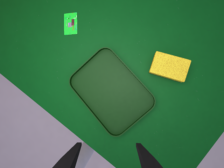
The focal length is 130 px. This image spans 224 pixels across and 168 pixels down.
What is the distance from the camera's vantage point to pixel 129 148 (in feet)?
1.46

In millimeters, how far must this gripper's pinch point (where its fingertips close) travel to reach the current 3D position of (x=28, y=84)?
495

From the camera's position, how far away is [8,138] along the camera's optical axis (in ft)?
5.06

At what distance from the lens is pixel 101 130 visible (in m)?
0.46

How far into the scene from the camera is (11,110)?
155.3 centimetres

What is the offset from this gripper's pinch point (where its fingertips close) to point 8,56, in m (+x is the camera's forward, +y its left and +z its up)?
(0.378, 0.426, 0.188)

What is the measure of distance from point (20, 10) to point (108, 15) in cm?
38.1

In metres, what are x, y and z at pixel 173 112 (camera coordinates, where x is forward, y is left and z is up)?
(0.430, -0.206, -0.096)

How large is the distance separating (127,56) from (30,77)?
395mm

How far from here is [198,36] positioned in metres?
0.43

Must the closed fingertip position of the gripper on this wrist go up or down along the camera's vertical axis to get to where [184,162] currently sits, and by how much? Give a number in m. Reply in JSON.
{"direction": "down", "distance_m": 0.186}

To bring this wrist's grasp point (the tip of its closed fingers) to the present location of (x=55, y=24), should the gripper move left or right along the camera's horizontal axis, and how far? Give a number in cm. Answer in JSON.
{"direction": "left", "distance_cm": 22.1}

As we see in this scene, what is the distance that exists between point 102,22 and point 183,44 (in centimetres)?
29.8

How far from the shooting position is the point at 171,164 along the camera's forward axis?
0.42 m

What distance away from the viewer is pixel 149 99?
17.30 inches

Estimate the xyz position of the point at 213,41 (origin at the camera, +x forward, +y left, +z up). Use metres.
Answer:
(0.422, -0.335, 0.141)

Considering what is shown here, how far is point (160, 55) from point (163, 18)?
0.468 feet

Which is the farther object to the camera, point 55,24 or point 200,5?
point 55,24

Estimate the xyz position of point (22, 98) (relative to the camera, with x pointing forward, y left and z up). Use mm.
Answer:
(1541, 1092, -172)

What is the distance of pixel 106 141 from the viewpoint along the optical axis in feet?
1.50

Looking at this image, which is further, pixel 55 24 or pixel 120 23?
pixel 55 24

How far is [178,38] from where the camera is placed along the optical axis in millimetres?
438

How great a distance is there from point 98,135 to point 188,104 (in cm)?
32.8

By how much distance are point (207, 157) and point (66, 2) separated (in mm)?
1670

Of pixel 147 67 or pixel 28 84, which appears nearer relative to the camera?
pixel 147 67
